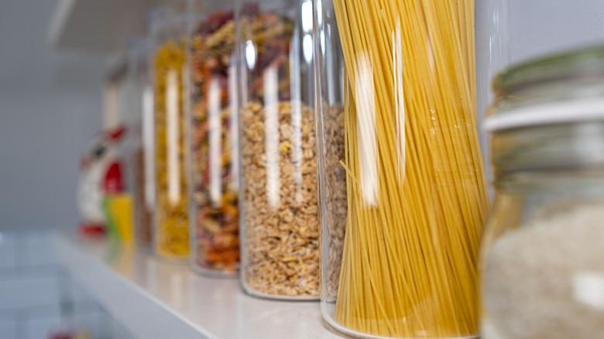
The true length of the cylindrical glass container at (142,142), not its pixel size, is 270 mm.
The range from the camera to the cylindrical glass container at (142,142) is 1026 mm.
